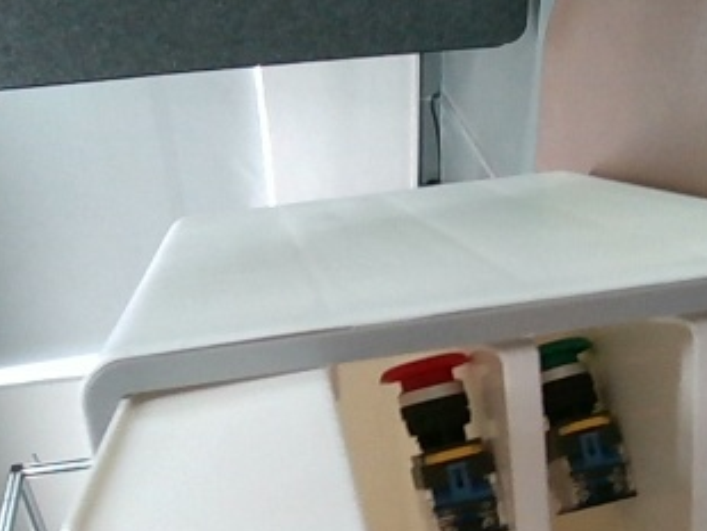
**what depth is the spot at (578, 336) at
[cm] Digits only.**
40.6

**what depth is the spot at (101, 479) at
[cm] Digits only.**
21.3

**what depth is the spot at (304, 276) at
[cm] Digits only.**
34.9

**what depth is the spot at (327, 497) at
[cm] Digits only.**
19.3

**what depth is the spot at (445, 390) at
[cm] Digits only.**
35.4

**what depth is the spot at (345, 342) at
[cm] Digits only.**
26.8

